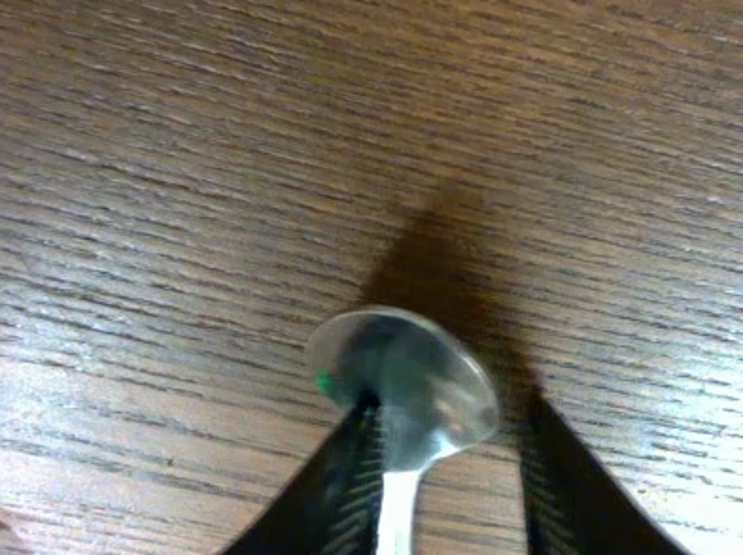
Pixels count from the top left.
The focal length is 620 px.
Relative to the jaws, the side-to-side position of the spoon near (x=382, y=350) is 1.0 centimeters left.
The up/down offset of the spoon near (x=382, y=350) from the tool axis, in the tool frame, is 1.5 centimeters up.
